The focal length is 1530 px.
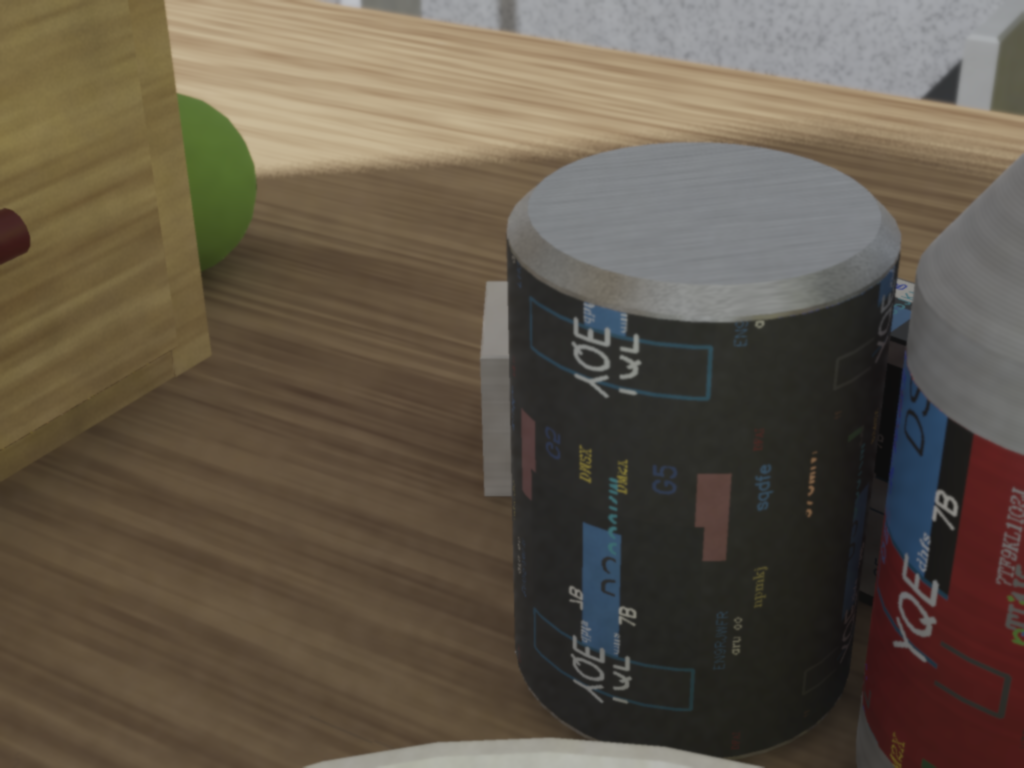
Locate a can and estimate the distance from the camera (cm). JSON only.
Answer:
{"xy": [694, 439], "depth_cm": 27.2}

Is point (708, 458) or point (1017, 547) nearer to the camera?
point (1017, 547)

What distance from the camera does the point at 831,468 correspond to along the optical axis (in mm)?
284

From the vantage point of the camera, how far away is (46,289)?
391 mm

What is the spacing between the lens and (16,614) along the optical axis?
36.2 cm

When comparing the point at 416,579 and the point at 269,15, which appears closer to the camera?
the point at 416,579

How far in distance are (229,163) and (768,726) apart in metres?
0.270

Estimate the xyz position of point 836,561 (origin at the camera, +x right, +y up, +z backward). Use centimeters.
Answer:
(6.3, -3.5, -29.8)

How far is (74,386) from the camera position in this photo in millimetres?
408

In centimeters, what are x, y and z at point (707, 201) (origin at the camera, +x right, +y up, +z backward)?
(3.7, 3.5, -29.1)

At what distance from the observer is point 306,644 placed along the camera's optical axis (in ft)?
1.151

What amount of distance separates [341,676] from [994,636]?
14.6 cm

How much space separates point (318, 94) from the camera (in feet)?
2.203

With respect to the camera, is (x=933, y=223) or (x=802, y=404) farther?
(x=933, y=223)

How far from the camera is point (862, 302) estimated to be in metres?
0.269

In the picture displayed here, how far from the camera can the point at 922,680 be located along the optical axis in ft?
0.913

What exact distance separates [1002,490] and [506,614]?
5.58 inches

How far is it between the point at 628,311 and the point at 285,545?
0.153 m
